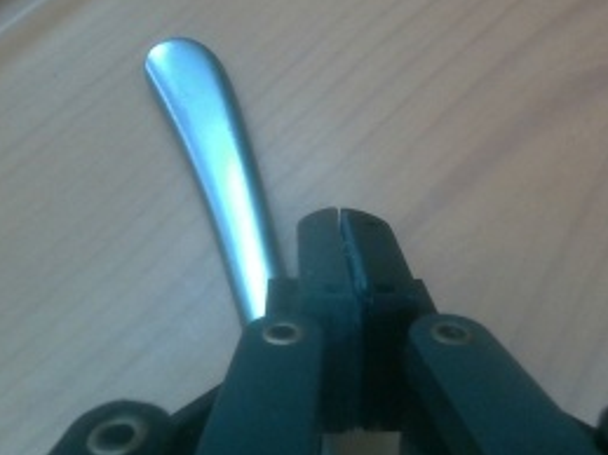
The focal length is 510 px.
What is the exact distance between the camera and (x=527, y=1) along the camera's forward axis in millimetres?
146

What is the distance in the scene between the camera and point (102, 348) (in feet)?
0.354

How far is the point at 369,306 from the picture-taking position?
72 millimetres

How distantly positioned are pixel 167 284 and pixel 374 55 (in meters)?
0.080

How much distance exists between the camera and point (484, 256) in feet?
0.394

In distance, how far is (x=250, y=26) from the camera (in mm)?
136

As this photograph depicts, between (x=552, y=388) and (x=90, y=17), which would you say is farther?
(x=90, y=17)

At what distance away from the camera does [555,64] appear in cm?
13.9

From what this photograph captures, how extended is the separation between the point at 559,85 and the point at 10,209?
142 millimetres

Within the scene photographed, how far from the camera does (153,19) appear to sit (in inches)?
5.31

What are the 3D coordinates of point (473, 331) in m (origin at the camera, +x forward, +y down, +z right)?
(0.069, 0.014, 0.022)

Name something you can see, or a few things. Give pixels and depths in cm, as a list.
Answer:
- silver utensil handle (210, 139): 12.1 cm

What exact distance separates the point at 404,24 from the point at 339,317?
3.91 inches

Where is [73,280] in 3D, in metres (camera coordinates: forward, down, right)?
(0.112, 0.012, -0.051)

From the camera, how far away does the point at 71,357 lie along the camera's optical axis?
0.107m

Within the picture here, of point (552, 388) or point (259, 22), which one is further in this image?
point (259, 22)

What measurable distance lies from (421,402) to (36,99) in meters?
0.115
